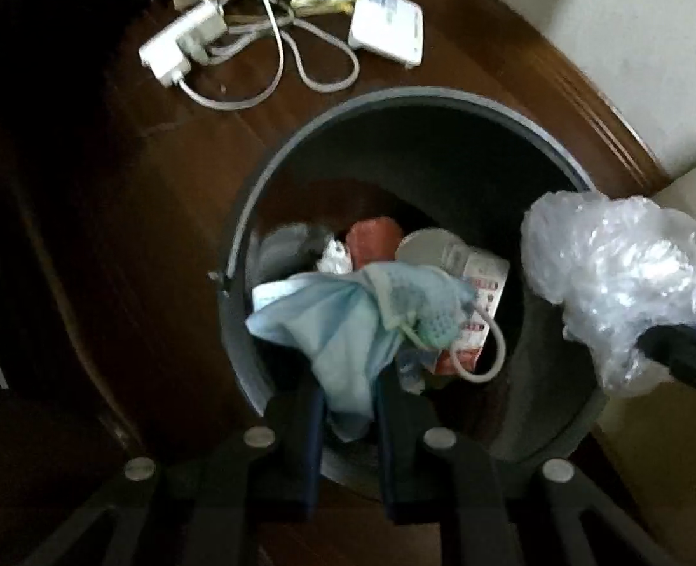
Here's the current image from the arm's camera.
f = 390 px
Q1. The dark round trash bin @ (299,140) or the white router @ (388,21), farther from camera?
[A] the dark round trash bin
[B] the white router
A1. [B]

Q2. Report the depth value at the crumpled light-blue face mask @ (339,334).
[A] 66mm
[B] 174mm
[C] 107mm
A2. [C]

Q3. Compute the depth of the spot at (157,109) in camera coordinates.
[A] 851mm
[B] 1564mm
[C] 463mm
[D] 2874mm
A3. [C]

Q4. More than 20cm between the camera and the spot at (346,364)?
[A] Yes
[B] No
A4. [B]

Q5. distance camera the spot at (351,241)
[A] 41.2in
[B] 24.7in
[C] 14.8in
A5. [C]

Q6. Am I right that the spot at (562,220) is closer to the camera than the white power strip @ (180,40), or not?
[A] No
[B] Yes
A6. [B]

